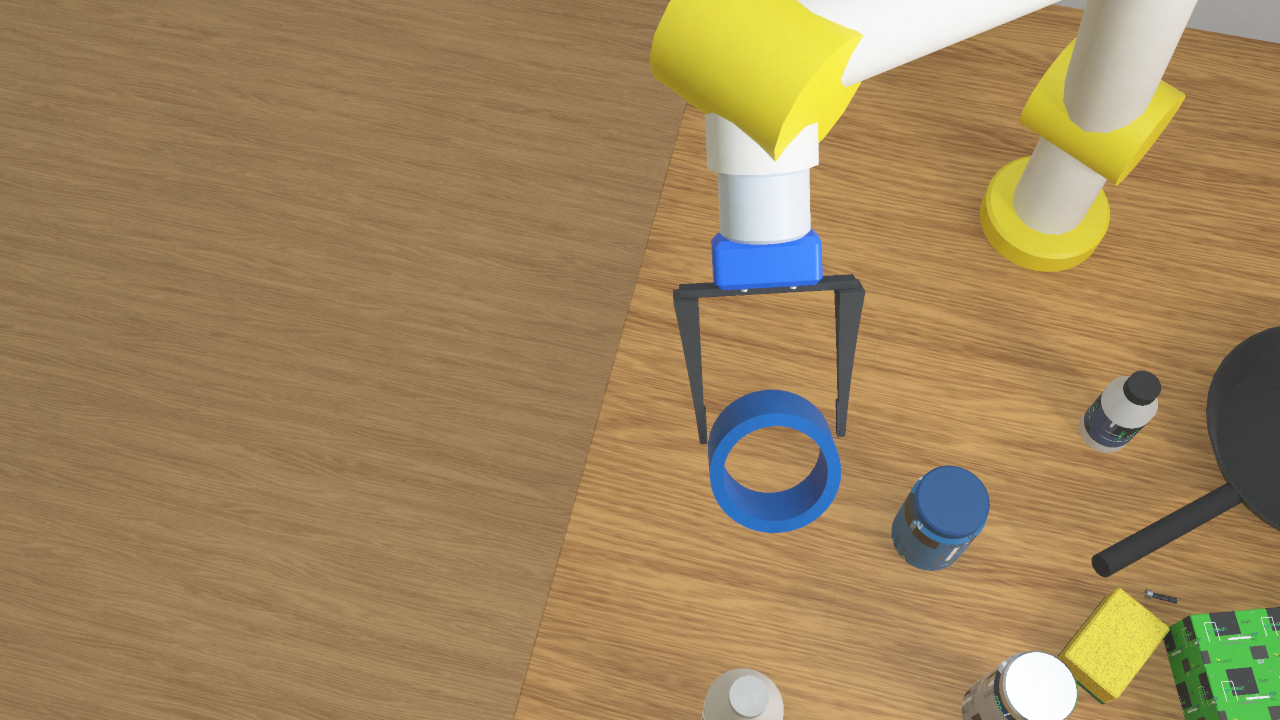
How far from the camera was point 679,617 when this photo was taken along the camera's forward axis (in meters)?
1.107

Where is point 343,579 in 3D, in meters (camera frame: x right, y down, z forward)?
(-0.441, 0.327, 1.754)

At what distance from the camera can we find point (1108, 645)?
1.054 meters

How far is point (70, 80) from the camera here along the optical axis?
2.161 m

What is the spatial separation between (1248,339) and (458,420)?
113.3 cm

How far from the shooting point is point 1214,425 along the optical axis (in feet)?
3.825

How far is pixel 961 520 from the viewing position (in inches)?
40.42

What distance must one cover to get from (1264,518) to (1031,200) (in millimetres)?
377

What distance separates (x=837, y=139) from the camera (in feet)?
4.389

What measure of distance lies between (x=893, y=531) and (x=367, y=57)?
147.7cm

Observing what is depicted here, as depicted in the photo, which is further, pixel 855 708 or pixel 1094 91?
pixel 855 708

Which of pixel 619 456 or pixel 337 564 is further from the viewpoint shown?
pixel 337 564

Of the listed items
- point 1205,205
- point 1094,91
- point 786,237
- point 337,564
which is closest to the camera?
point 786,237

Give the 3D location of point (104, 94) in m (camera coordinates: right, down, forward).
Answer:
(-0.975, -0.483, 2.146)

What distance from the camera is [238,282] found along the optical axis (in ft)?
6.477

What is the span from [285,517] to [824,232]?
0.978 metres

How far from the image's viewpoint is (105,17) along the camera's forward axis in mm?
2224
